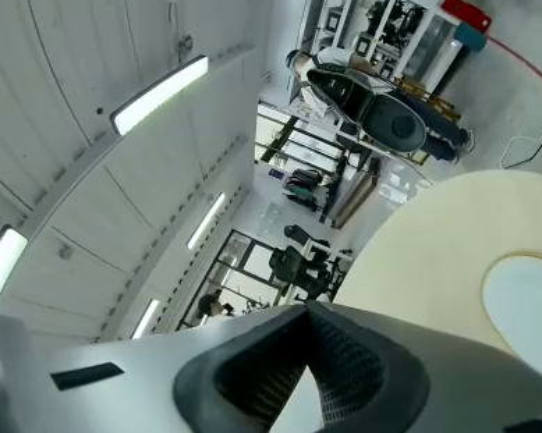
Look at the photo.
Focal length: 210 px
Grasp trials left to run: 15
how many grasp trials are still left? 15 trials
What's the distance to point (176, 114) from the camera position, in metres? Round it. 2.4 m
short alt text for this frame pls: Tilted gripper view of a workshop
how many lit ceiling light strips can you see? I can see four lit ceiling light strips.
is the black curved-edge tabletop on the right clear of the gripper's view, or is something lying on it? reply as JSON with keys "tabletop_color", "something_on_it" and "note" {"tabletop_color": "cream", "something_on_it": true, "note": "The tabletop is cream, not black; a white round-edged item is on it."}
Less than 2 m between the lens and point (452, 135)? True or false? True
Quick one: depth of point (329, 4), in metres? Round it. 1.7 m
At what distance from the camera does the table @ (450, 235) appear, in metres? Round it. 0.3 m
